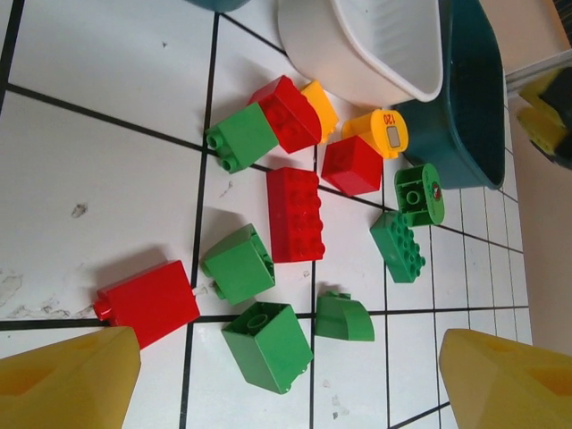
Carrying the teal tray at [448, 138] to the green lego at [266, 341] means a horizontal move to the left in the frame.
Vertical direction in the photo, the green brick at [239, 263] to the green lego at [266, 341]: down.
the green brick at [239, 263] is the destination; in depth from the camera, the teal tray at [448, 138] goes closer
The gripper lines up with the green brick at [239, 263] by moving to the left.
